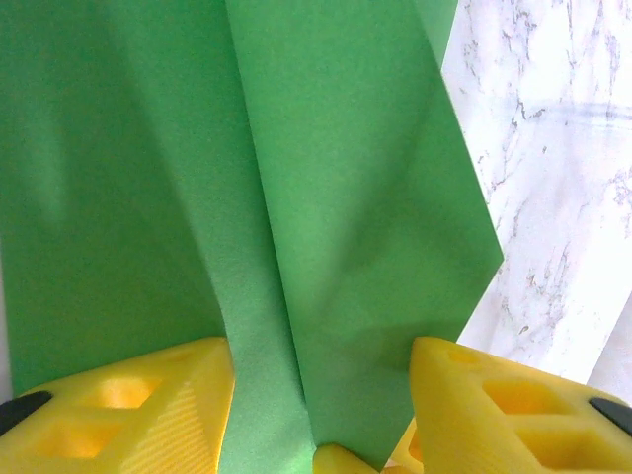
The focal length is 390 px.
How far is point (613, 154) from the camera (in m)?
0.258
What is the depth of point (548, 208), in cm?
20.6
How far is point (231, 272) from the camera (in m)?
0.086
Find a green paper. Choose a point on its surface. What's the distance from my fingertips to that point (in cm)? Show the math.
Where the fingertips would meet: at (318, 355), depth ≈ 9.5 cm
Green paper: at (389, 257), depth ≈ 8.4 cm
Ahead = object depth - fingertip depth = 8.4 - 9.5 = -1.1 cm
Right of the fingertips ≈ 1.5 cm
Down from the fingertips ≈ -2.5 cm
Distance = √(ahead² + right² + down²) = √((-1.1)² + 1.5² + (-2.5)²) = 3.1 cm
